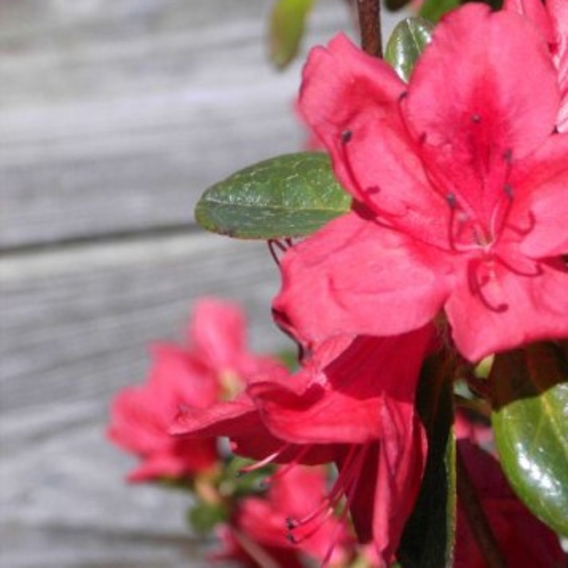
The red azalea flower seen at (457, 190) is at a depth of 28.8 cm.
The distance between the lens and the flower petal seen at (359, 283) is 27.1 cm.
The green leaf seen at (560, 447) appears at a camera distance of 28.3 cm.
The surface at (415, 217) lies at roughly 28.4 cm from the camera.
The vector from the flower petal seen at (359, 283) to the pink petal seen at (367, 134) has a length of 2.1 cm.
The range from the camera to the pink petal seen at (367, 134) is 27.9 cm.
